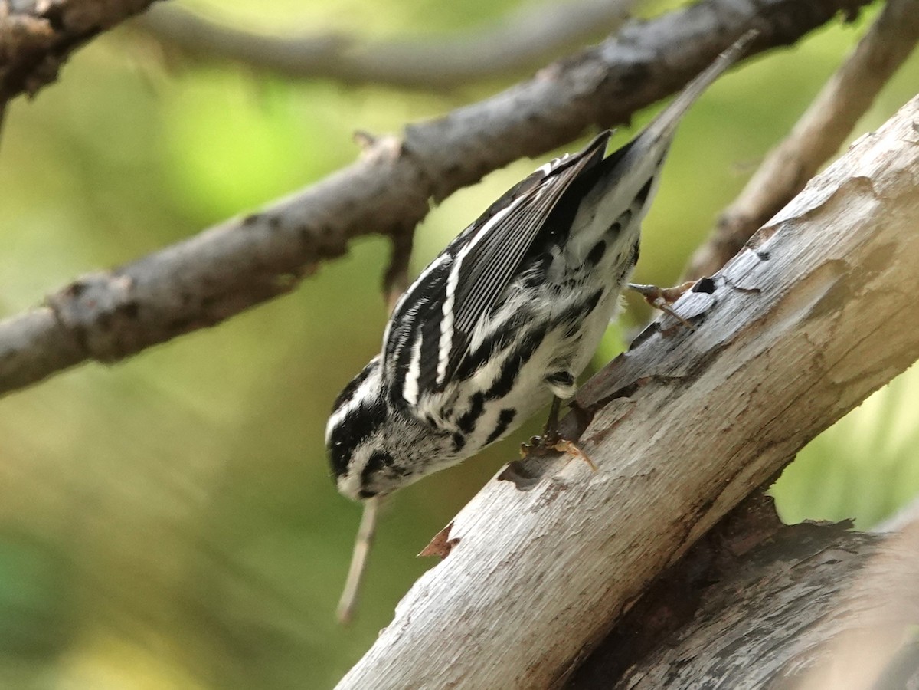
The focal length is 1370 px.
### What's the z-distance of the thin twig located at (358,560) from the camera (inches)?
11.5 inches

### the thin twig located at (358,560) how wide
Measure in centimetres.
0.3 centimetres

